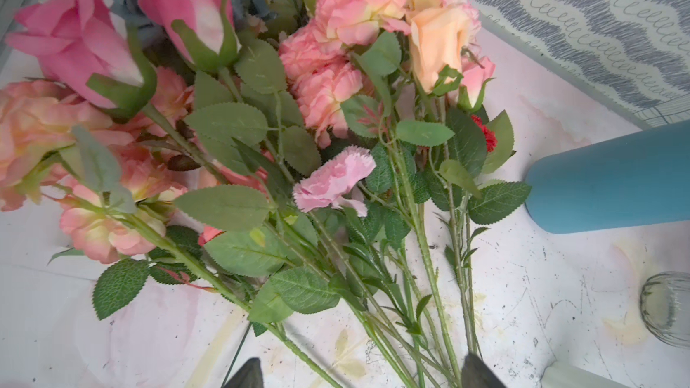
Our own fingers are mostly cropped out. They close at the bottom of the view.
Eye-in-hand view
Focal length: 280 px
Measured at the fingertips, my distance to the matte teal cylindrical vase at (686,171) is 0.31 metres.
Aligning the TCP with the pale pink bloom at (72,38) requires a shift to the left.
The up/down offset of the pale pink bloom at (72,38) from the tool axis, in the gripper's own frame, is 0.10 metres up.
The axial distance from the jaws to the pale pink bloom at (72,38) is 0.10 metres.
